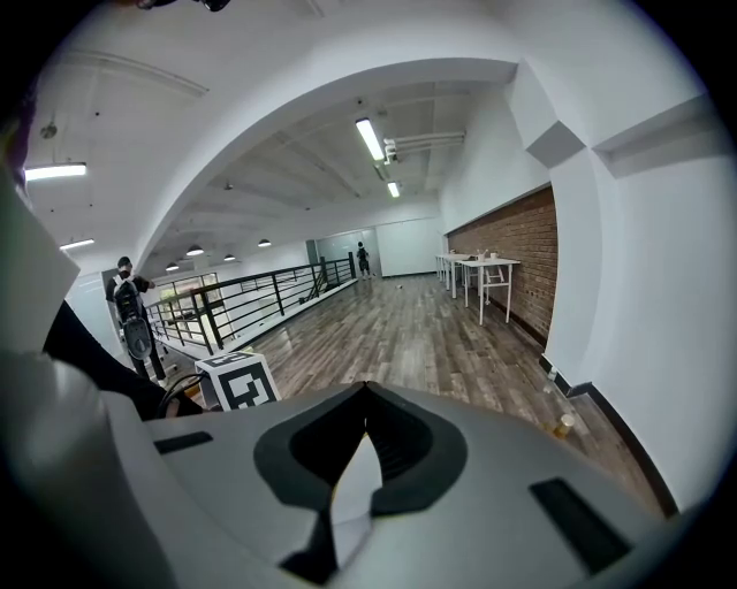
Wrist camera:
estimated depth of pixel [462, 201] (m):
2.91
distance between pixel [228, 249] and pixel [387, 190] (m):
5.15
depth at pixel [348, 199] (m):
4.73
depth to pixel [346, 341] (m):
2.11
distance from camera to pixel [228, 249] (m):
4.46
